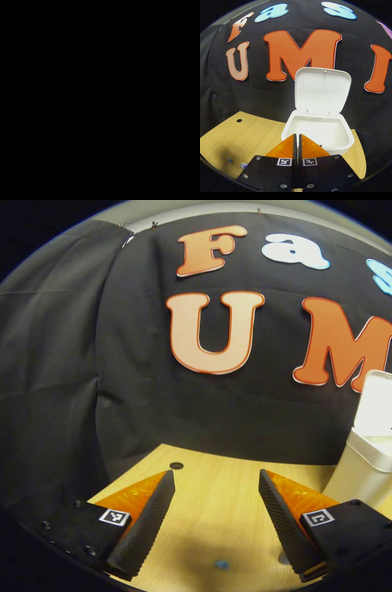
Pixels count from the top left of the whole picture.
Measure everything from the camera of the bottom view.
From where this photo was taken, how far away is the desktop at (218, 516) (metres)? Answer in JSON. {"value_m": 0.350}
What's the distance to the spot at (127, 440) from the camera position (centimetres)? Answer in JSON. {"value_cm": 72.5}
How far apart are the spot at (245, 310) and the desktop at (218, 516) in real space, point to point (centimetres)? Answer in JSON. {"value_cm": 68.8}
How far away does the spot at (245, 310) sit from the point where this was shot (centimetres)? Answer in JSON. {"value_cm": 48.0}
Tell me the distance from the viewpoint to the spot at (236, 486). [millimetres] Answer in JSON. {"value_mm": 475}
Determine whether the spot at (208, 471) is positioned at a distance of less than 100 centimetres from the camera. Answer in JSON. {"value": true}
